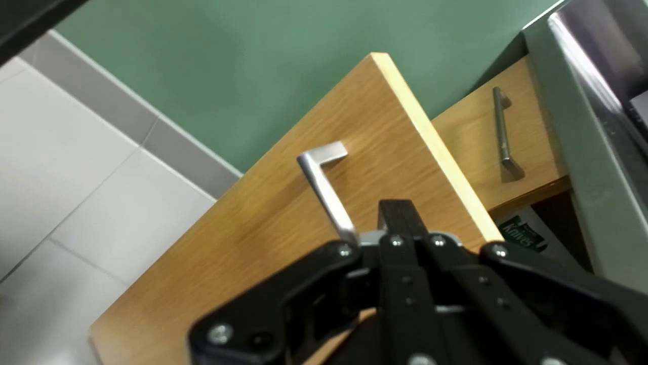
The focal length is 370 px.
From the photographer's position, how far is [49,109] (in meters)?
0.851

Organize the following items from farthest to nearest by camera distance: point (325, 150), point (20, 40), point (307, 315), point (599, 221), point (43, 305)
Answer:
point (43, 305)
point (599, 221)
point (325, 150)
point (20, 40)
point (307, 315)

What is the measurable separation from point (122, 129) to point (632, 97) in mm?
1062

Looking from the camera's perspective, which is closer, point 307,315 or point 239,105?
point 307,315

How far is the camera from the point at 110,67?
2.800 feet

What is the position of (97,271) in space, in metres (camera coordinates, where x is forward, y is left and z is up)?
(0.750, 0.463, -0.177)

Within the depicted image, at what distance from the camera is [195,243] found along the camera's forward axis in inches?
14.39

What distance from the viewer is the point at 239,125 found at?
85.3cm

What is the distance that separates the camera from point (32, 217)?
0.725 m

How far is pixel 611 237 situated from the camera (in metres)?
0.278

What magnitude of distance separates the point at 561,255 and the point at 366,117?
0.408 meters

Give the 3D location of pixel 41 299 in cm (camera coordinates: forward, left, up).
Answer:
(67.4, 51.7, -20.8)

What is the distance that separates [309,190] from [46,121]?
85.3 cm

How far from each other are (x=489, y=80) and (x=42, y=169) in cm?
89.4

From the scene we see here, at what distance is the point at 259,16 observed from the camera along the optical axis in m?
0.690

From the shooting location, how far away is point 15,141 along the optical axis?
2.530ft

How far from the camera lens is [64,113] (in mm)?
870

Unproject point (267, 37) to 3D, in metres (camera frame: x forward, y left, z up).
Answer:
(0.710, 0.114, 0.281)

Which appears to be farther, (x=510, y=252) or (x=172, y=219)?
(x=172, y=219)

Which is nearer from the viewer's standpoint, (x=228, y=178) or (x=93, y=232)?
(x=93, y=232)

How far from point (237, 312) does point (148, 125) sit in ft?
3.073

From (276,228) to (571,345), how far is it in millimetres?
233

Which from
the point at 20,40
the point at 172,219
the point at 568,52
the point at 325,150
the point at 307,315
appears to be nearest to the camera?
the point at 307,315
